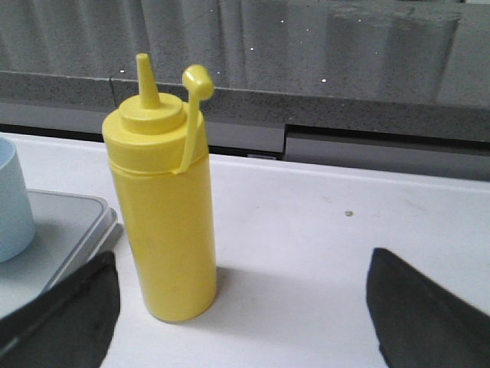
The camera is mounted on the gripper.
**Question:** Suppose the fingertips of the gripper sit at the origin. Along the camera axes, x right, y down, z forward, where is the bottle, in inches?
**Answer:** [-2.0, -2.0, 3.6]

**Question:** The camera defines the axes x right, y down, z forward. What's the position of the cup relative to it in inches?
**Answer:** [-7.0, 1.6, 11.8]

